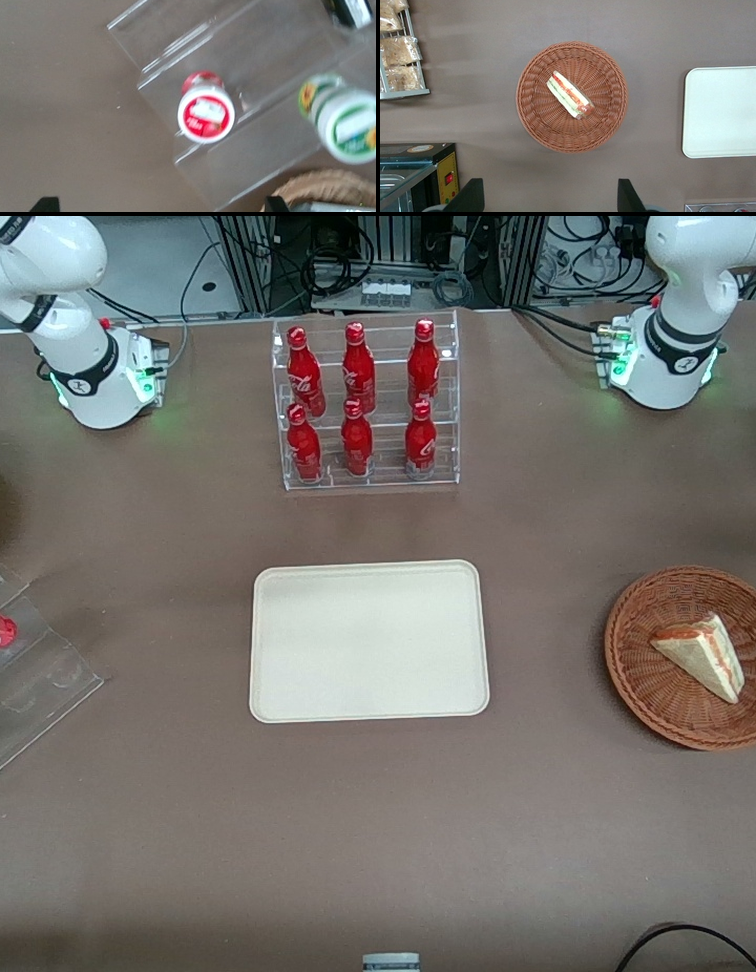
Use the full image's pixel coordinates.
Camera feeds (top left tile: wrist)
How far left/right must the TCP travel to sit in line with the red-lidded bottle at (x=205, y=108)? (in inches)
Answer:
right 1.1in
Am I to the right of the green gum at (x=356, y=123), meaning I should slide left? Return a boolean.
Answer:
false
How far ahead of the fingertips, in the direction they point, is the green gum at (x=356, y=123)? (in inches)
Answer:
4.6in
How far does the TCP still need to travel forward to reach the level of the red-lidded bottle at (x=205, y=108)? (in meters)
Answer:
0.179m
